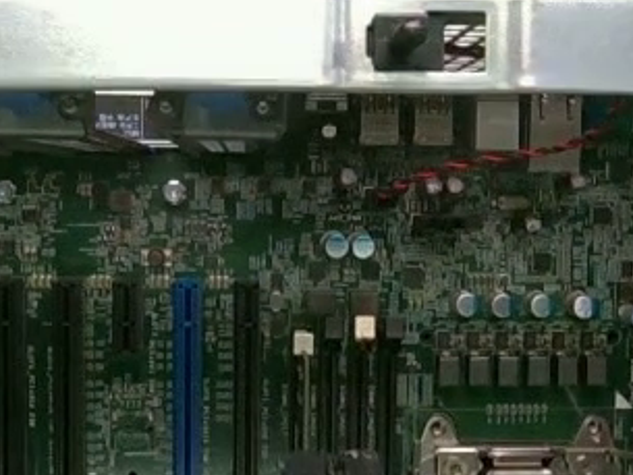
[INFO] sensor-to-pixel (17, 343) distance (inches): 10.9
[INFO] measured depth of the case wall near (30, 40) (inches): 5.0
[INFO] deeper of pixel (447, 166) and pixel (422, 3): pixel (447, 166)
